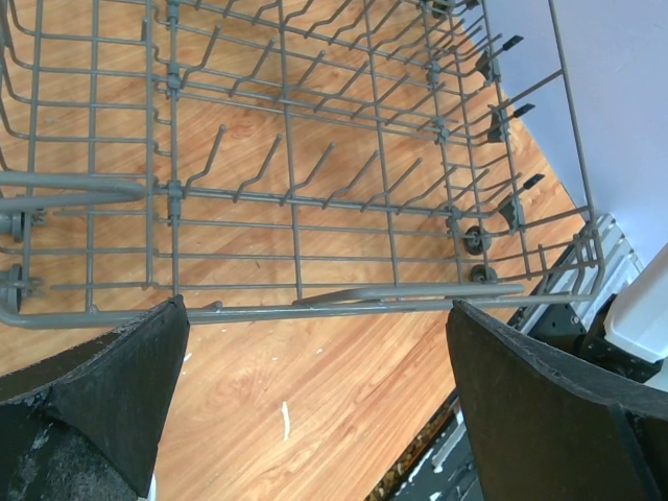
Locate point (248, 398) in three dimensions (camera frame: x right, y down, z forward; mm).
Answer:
(-75, 130, 395)

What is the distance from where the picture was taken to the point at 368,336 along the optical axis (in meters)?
0.47

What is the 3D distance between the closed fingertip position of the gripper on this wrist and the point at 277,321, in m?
0.28

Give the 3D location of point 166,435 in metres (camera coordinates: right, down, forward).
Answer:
(-0.135, 0.149, 0.356)

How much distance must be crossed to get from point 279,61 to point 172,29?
127 mm

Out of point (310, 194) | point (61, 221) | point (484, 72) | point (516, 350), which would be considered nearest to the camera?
point (516, 350)

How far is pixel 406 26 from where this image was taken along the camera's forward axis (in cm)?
60.9

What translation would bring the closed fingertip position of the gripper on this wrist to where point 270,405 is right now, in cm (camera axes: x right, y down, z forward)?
(-5.1, 12.1, 25.3)

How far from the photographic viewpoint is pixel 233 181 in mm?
436

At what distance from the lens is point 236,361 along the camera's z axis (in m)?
0.40

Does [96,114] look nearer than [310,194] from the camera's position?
Yes

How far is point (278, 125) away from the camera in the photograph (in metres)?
0.47

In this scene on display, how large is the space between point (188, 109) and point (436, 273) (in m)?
0.32

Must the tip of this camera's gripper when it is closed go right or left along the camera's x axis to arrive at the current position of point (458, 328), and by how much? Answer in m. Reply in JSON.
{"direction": "right", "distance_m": 0.044}

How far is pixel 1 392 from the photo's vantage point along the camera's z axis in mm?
71

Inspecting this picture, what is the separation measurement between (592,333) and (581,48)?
41.0 centimetres

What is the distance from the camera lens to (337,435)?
427mm

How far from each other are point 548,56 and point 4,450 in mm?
781

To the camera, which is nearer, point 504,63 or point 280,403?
point 280,403

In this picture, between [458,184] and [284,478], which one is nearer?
[284,478]

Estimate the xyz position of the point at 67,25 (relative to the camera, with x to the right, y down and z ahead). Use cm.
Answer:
(-23.8, -20.1, 39.3)

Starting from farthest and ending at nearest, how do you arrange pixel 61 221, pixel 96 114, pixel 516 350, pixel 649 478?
pixel 96 114 → pixel 61 221 → pixel 516 350 → pixel 649 478

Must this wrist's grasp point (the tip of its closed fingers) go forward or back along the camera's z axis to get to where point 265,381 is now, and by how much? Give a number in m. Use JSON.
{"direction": "forward", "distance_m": 0.256}

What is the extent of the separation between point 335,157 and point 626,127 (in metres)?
0.46

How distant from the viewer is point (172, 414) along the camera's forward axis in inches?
14.26

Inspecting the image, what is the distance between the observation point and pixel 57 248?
34.7 centimetres

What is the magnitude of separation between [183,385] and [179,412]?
2.2 cm
